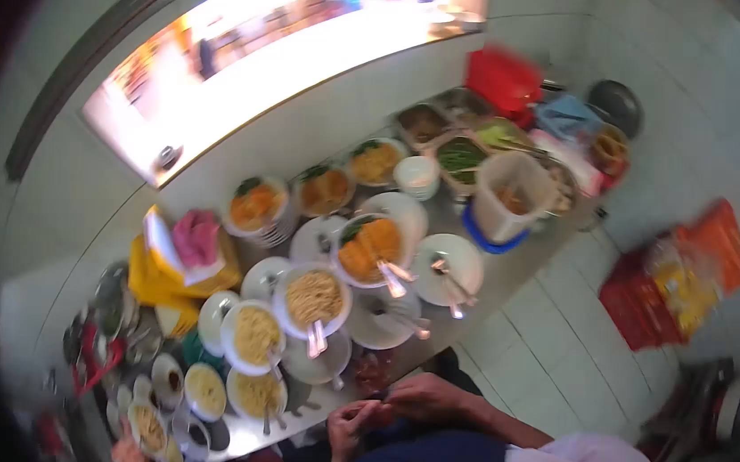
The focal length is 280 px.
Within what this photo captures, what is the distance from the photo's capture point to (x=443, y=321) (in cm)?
59.3

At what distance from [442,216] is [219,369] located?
77.0cm

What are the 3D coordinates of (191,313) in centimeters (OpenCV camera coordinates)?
(-48.4, 22.0, 59.7)

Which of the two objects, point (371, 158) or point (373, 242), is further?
point (371, 158)

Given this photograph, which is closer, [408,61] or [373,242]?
[373,242]

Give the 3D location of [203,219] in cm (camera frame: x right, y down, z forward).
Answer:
(-44.6, -3.1, 63.3)

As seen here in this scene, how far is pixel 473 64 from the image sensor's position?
67.8 cm

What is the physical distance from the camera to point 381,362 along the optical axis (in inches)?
22.38

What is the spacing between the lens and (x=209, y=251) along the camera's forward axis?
610 millimetres

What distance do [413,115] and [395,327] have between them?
2.078ft

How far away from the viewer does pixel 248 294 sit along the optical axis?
651mm

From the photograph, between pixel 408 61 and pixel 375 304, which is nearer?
pixel 375 304

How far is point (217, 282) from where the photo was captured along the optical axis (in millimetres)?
608

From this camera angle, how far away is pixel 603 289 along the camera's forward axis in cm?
118.6

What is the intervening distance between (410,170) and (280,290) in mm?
419

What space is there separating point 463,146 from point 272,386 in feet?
2.783

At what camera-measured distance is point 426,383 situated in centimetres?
36.8

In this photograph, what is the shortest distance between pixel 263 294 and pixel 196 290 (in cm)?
18.2

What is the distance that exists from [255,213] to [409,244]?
37.3 cm

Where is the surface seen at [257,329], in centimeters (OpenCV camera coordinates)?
(-25.9, 22.2, 55.6)

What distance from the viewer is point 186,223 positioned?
59.5 centimetres
